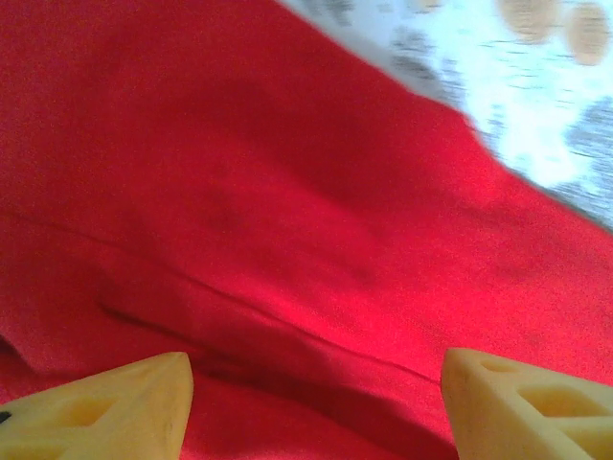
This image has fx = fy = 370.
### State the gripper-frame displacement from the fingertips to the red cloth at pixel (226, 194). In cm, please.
left: 3, up: 3, forward: 5

